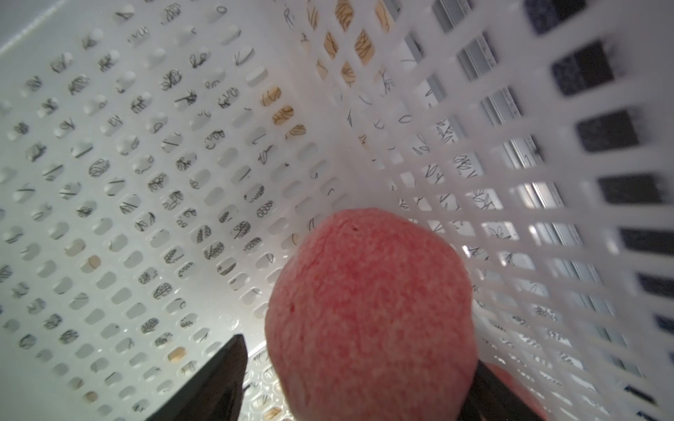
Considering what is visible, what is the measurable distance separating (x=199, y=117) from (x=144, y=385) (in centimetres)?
13.2

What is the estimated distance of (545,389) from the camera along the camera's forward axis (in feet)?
0.34

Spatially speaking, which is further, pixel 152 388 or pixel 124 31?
pixel 152 388

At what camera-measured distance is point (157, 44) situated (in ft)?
0.34

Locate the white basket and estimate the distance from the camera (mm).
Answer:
[146,146], 108 mm

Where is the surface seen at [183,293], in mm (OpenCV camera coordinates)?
(-79, 39, 119)

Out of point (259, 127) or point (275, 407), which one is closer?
point (259, 127)

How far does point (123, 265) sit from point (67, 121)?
0.06m

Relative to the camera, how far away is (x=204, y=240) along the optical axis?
117 mm

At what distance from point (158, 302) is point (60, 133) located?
8.3 centimetres

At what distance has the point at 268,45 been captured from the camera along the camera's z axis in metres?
0.10

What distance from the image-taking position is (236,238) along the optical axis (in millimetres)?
118

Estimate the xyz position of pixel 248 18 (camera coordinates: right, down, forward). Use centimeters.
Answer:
(-4.0, -7.8, 10.2)

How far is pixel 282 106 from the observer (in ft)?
0.36

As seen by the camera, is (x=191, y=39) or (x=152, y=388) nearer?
(x=191, y=39)

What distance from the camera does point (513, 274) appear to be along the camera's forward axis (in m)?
0.08

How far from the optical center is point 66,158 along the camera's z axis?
0.11m

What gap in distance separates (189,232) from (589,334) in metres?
0.15
